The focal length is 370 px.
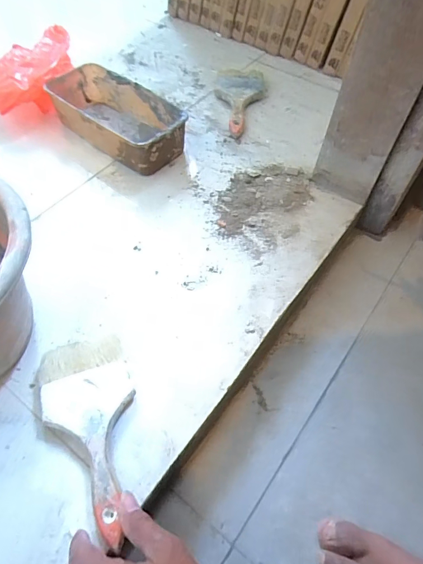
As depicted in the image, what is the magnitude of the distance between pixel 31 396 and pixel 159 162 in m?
0.398

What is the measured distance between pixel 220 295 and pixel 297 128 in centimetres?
39.5

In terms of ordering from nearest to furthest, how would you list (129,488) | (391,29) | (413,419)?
(129,488)
(391,29)
(413,419)

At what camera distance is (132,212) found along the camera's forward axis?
22.41 inches

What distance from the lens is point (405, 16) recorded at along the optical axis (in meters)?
0.397

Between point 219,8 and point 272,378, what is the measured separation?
84.7 cm

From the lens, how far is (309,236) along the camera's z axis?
0.554m

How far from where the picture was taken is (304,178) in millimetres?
620

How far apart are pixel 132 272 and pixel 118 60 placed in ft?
1.956

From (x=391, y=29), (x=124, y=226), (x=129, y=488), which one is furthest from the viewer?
(x=124, y=226)

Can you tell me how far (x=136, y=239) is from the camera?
544 millimetres

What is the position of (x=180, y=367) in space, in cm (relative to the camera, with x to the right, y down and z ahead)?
(-3.6, 9.9, 43.4)

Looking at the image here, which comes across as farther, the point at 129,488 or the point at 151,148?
the point at 151,148

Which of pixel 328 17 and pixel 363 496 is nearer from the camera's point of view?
pixel 363 496

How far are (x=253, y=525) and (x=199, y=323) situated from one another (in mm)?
229

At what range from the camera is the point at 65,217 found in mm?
573

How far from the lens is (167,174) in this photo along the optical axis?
0.625 m

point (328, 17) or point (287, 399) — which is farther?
point (328, 17)

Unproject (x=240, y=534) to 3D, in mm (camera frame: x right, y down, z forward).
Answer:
(31, 269, 397)

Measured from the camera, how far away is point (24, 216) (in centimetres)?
34.9

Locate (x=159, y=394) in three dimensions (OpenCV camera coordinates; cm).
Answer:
(-5.8, 12.5, 41.4)

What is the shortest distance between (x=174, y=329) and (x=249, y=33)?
74.4 centimetres

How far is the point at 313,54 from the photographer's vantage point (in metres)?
0.807
